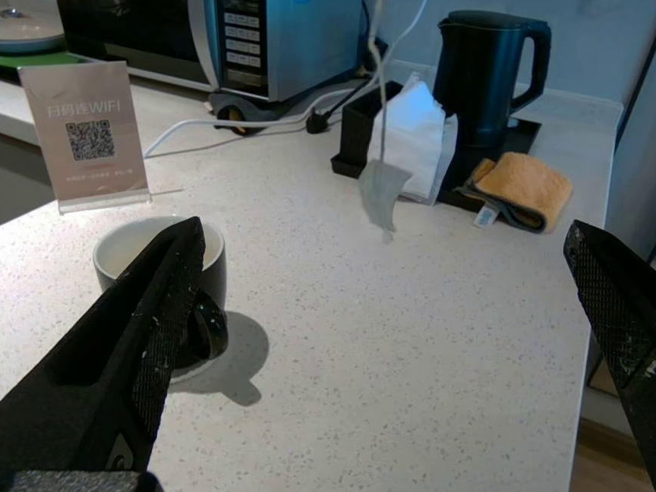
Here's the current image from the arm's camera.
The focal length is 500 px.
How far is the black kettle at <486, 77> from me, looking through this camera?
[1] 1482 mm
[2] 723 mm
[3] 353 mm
[2]
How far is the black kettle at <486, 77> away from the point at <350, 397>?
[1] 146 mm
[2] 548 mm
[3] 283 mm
[2]
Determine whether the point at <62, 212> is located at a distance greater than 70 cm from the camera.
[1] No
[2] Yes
[1]
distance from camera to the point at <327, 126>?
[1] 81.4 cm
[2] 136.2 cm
[1]
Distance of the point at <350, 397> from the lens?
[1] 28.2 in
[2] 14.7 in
[2]
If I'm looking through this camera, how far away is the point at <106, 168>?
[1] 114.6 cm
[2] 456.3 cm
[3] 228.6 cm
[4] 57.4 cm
[4]
